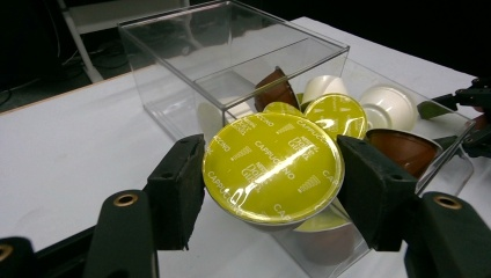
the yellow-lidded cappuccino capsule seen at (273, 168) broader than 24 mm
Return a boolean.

True

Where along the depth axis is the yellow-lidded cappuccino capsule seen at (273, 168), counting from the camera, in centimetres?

Looks like 8.9 cm.

